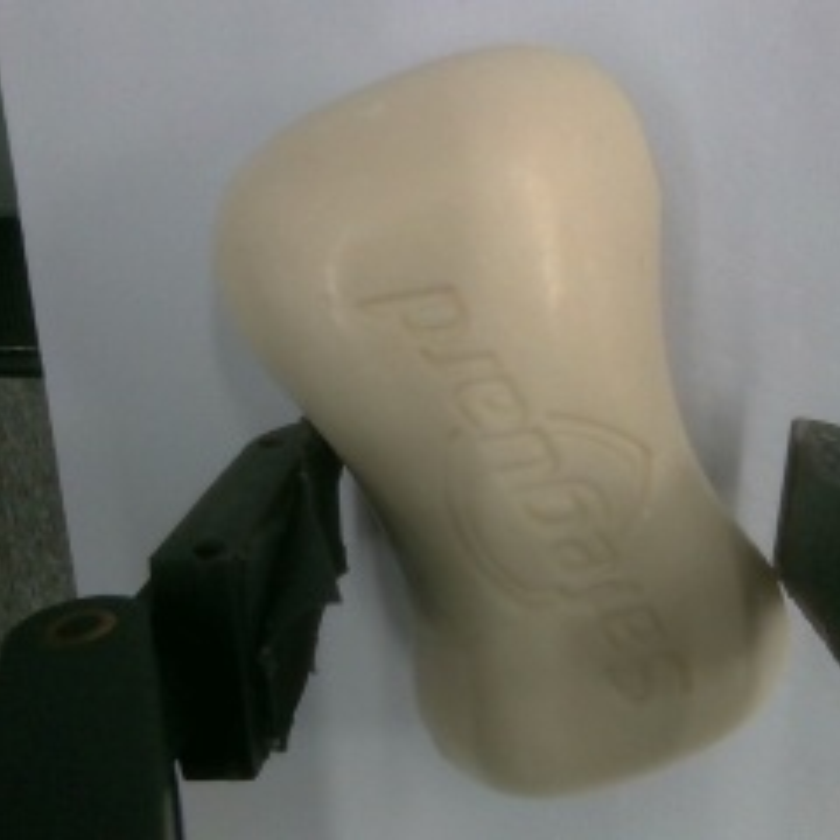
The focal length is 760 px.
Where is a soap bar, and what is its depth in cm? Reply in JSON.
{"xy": [442, 218], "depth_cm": 8.6}
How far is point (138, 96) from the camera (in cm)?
10.0
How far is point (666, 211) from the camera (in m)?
0.108
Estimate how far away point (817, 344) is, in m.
0.116
